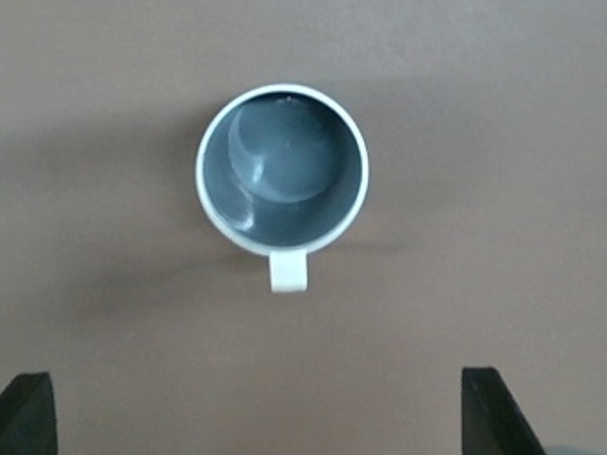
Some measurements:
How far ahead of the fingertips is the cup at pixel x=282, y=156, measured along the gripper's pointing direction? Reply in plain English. Moving straight along its axis, the tool tip reaches the level of the cup at pixel x=282, y=156 after 25.6cm.
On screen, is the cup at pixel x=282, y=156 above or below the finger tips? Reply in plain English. The cup at pixel x=282, y=156 appears above the finger tips in the image.
